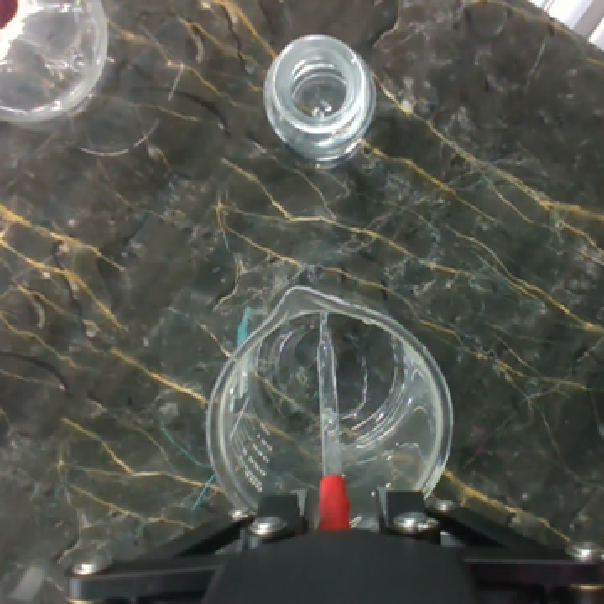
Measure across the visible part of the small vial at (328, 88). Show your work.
Real size ≈ 4.5 cm
Edge pixels: (280, 137), (360, 58)
Size in the image = √((360 − 280)² + (137 − 58)²) = 112 px
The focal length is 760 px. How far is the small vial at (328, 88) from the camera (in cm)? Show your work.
Depth = focal length × real size ÷ size in the image = 760 × 4.5 ÷ 112 = 30.5 cm
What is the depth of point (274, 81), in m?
0.31
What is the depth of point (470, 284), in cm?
36.9
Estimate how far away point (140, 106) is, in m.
0.36
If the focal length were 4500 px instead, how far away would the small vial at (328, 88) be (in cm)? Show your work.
Depth = focal length × real size ÷ size in the image = 4500 × 4.5 ÷ 112 = 180.8 cm
